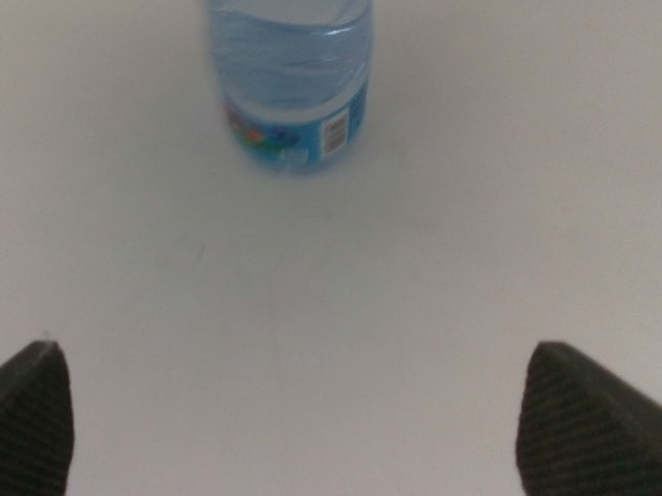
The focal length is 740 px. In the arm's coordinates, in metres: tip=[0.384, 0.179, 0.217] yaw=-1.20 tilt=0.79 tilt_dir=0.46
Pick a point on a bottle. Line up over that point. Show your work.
Bottle: pixel (292, 48)
Spot straight below the gripper: (314, 490)
Error right in the picture ≈ -0.003 m
Error up in the picture ≈ 0.143 m
Picture right, in the arm's axes = (cos(yaw), sin(yaw)) = (cos(-1.20), sin(-1.20)) = (0.362, -0.932)
Picture up, in the arm's axes = (-sin(yaw), cos(yaw)) = (0.932, 0.362)
Move = error right * picture right + error up * picture up = -0.003 * (0.362, -0.932) + 0.143 * (0.932, 0.362) = (0.132, 0.055) m
Target = tip + move = (0.384, 0.179) + (0.132, 0.055) = (0.516, 0.234) m
Length of the move = sqrt(0.132^2 + 0.055^2) = 0.143 m
Already lined up (within 0.02 m)? 0.143 >= 0.02, so no
